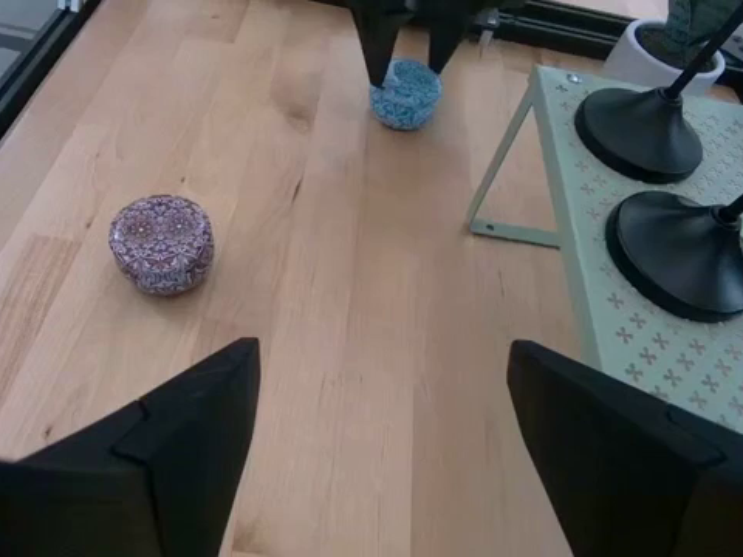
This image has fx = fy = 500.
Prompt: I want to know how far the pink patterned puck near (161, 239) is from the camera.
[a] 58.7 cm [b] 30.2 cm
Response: b

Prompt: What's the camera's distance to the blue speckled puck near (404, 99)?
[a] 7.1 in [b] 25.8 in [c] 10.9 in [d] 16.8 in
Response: d

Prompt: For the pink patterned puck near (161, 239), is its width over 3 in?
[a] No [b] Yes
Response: a

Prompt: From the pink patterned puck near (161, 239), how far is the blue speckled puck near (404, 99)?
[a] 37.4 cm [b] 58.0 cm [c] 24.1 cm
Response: c

